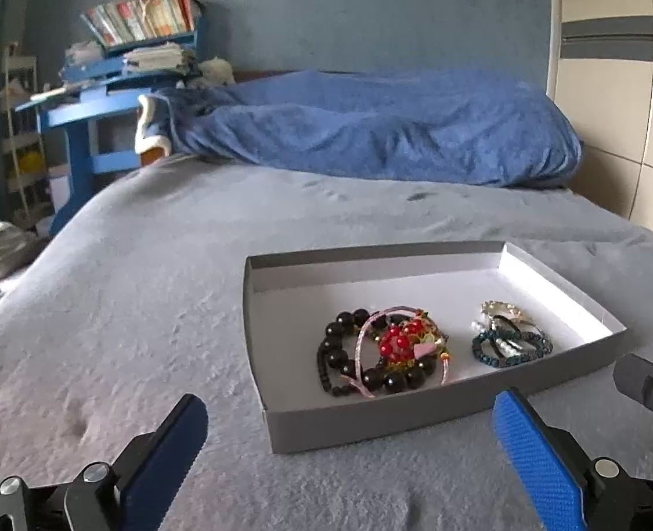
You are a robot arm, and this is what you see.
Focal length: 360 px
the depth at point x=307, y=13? 1459 mm
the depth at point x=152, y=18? 1248 mm
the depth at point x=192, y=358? 244 mm
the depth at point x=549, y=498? 59 mm
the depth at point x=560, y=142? 888 mm
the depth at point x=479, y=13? 1463 mm
